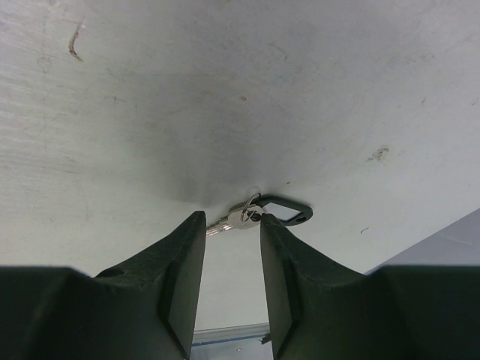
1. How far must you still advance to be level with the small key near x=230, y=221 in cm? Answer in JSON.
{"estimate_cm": 1.0}
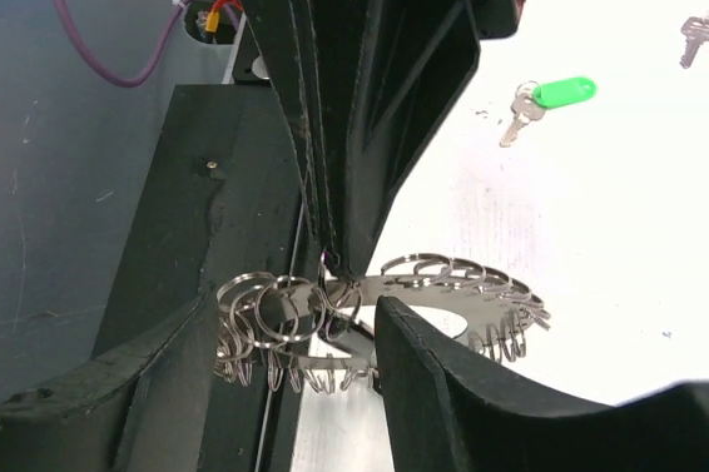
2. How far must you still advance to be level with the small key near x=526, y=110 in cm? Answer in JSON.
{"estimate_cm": 24.4}
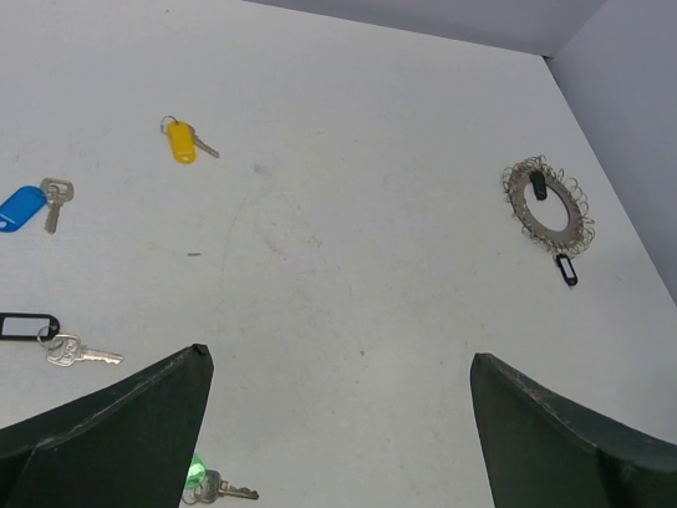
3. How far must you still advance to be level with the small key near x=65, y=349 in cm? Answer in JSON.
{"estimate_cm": 12.5}
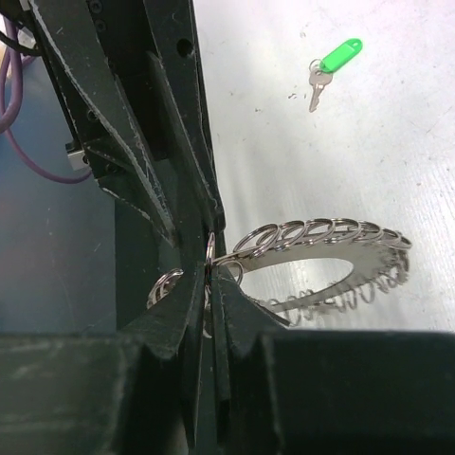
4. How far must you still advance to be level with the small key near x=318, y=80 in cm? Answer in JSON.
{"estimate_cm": 30.3}
